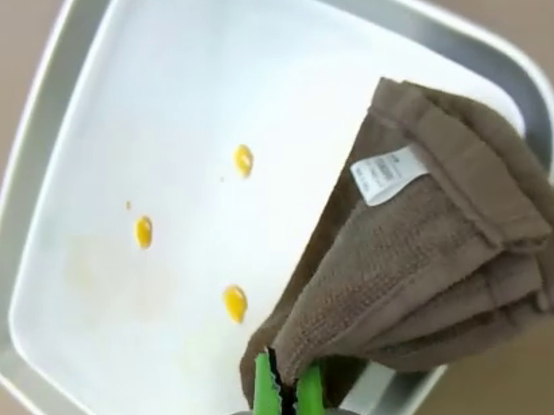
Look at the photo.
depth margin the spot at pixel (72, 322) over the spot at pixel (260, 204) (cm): 6.0
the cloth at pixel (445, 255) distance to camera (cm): 11.2
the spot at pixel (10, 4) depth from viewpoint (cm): 33.8
